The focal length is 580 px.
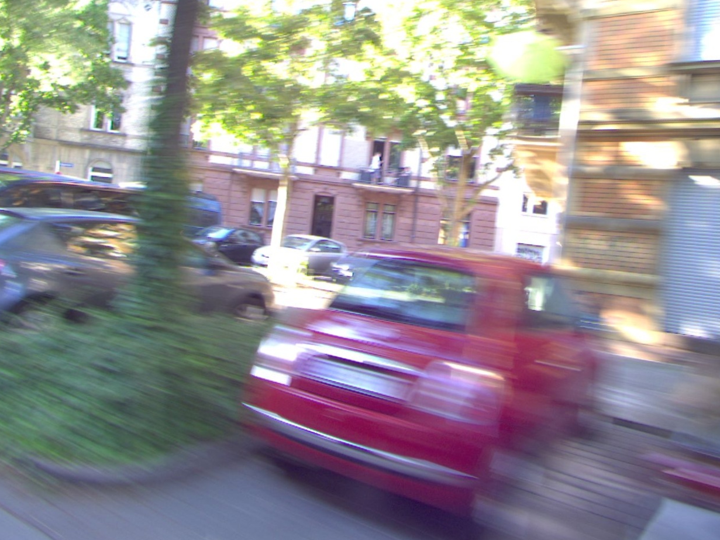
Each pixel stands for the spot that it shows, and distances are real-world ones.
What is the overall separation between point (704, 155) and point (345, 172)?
82.2 ft

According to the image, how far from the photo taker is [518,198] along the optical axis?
3207 centimetres

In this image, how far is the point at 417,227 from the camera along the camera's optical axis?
106ft

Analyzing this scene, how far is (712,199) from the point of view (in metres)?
8.37

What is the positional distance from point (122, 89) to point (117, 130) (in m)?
10.3

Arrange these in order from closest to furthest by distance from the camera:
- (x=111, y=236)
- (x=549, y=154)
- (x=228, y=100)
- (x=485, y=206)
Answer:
(x=111, y=236), (x=549, y=154), (x=228, y=100), (x=485, y=206)

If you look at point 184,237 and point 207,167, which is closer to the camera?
point 184,237

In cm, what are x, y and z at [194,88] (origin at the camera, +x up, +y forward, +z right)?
(135, 460, -126)

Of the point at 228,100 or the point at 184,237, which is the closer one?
the point at 184,237

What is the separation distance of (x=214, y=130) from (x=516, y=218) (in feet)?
63.8

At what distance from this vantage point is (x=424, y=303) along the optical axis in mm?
4002

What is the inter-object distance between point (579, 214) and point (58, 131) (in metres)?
31.1

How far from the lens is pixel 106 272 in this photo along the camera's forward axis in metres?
6.10

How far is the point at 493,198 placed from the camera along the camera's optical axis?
32.0 meters

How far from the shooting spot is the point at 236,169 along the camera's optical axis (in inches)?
1226

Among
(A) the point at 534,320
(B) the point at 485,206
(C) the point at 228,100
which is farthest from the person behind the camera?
(B) the point at 485,206

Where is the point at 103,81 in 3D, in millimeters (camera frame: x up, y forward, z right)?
(8141, 27020, -11339)

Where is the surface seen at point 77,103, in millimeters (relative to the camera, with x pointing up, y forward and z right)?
(7067, 26679, -12311)

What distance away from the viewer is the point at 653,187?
28.6 ft

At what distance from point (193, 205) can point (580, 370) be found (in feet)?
10.5

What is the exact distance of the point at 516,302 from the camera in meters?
3.30

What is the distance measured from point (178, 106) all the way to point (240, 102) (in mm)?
8888
